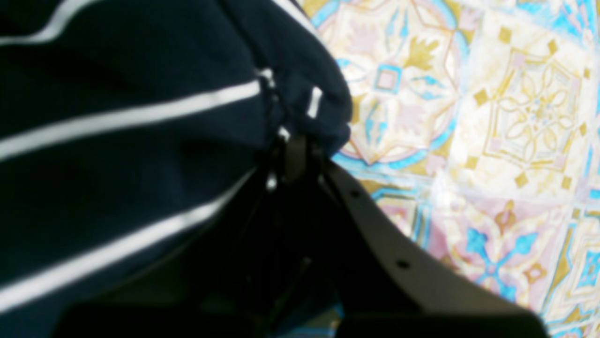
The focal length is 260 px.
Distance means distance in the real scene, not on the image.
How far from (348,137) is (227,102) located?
0.181 ft

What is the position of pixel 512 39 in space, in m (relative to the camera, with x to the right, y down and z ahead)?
(0.108, -0.066, 0.129)

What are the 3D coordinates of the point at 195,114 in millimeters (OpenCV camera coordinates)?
(-42, -22, 102)

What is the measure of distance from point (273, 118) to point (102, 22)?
70 mm

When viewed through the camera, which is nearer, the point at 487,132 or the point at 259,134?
the point at 259,134

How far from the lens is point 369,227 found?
6.9cm

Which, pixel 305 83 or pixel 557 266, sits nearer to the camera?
pixel 305 83

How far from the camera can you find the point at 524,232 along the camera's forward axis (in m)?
0.15

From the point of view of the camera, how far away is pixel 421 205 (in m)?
0.13

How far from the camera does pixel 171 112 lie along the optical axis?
0.10 m

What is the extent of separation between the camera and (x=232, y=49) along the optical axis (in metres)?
0.10

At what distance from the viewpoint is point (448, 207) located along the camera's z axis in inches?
5.36

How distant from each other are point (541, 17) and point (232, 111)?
0.539 ft

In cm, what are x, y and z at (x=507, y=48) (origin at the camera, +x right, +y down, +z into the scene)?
(10.5, -6.2, 12.9)

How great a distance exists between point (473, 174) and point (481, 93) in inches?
1.65

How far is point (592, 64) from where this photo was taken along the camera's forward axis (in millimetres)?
139

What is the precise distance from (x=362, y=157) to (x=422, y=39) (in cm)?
6.3

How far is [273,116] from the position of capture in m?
0.11

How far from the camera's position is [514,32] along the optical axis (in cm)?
12.9

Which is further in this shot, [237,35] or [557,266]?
[557,266]

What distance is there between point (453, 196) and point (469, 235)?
26 mm
